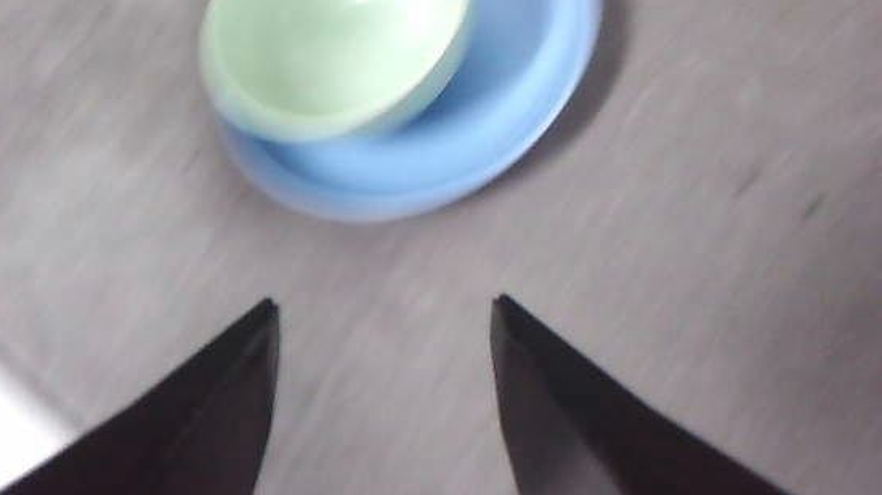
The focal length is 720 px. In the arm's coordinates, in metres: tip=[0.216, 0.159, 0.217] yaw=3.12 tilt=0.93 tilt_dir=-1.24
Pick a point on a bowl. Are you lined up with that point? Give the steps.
Bowl: pixel (339, 5)
Spot straight below the gripper: (592, 440)
Error right in the picture ≈ -0.105 m
Error up in the picture ≈ 0.226 m
Picture right, in the arm's axes = (cos(yaw), sin(yaw)) = (cos(3.12), sin(3.12)) = (-1.000, 0.022)
Picture up, in the arm's axes = (-sin(yaw), cos(yaw)) = (-0.022, -1.000)
Move = error right × picture right + error up × picture up = -0.105 × (-1.000, 0.022) + 0.226 × (-0.022, -1.000) = (0.100, -0.228) m
Goal = tip + move = (0.216, 0.159) + (0.100, -0.228) = (0.316, -0.069) m
Length of the move = √(0.100² + (-0.228)²) = 0.249 m
Lined up (within 0.02 m)? 0.249 ≥ 0.02, so no
